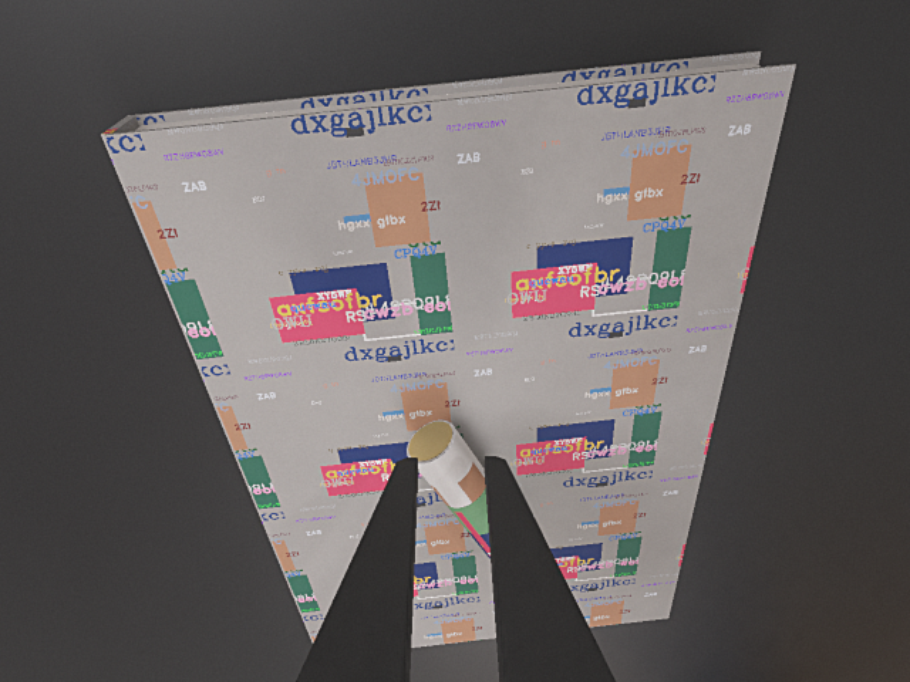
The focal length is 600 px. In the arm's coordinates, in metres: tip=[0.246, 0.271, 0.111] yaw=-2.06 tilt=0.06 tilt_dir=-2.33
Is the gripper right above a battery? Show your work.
Battery: at (454, 476)
Where the gripper would land: (445, 399)
Gap right in the picture ~ 0.001 m
Gap up in the picture ~ -0.014 m
Picture right, in the arm's axes = (cos(yaw), sin(yaw)) = (cos(-2.06), sin(-2.06)) = (-0.470, -0.883)
Picture up, in the arm's axes = (-sin(yaw), cos(yaw)) = (0.883, -0.470)
Move = gap right * picture right + gap up * picture up = 0.001 * (-0.470, -0.883) + (-0.014) * (0.883, -0.470) = (-0.013, 0.006) m
New position = tip + move = (0.246, 0.271) + (-0.013, 0.006) = (0.233, 0.277) m
Distance to move = sqrt((-0.013)**2 + 0.006**2) = 0.014 m
Lined up (within 0.02 m)? 0.014 < 0.02, so yes
